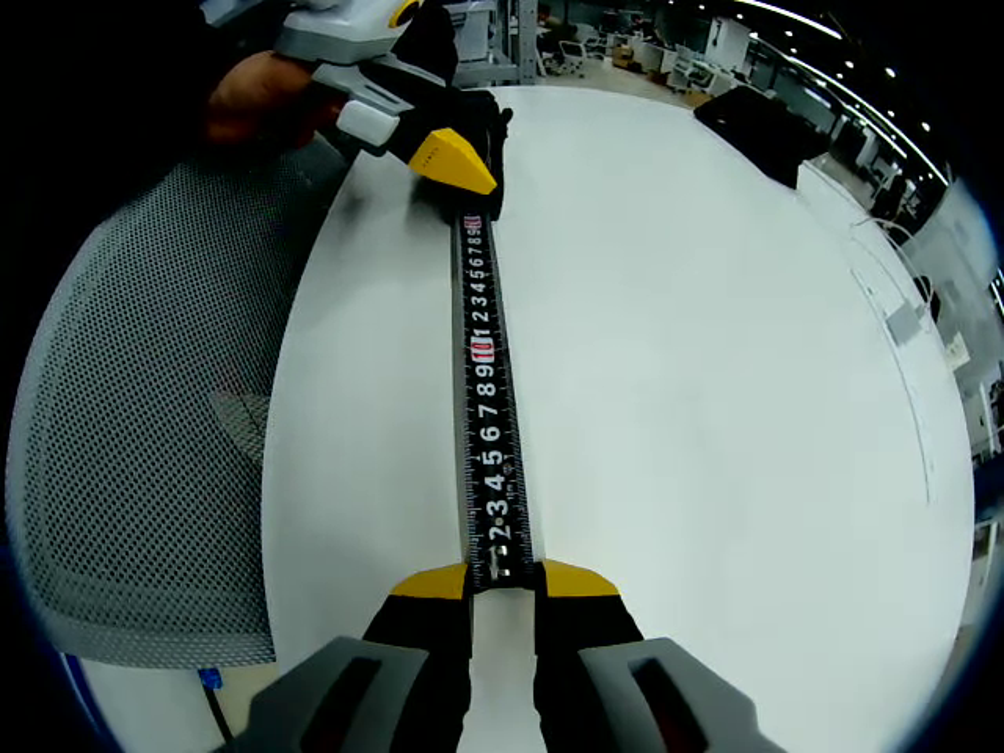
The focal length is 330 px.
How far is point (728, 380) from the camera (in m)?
0.15
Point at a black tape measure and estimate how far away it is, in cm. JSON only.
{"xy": [499, 548], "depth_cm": 11.0}
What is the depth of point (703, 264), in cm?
17.7
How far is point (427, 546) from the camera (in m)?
0.13
